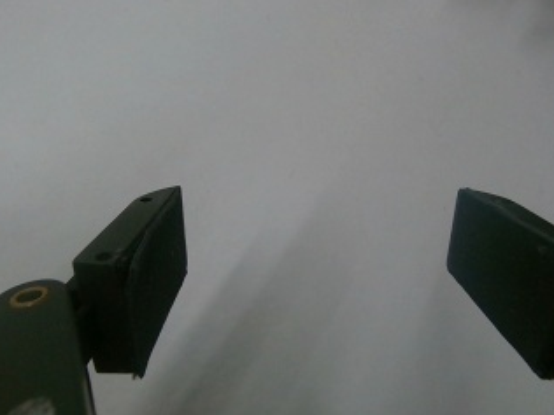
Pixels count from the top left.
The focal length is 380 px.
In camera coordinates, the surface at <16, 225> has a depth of 0.141 m.
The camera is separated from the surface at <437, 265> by 0.149 m.
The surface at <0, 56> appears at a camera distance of 0.182 m.
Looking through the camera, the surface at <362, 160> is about 0.172 m away.
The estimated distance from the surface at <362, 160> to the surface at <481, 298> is 0.094 m.
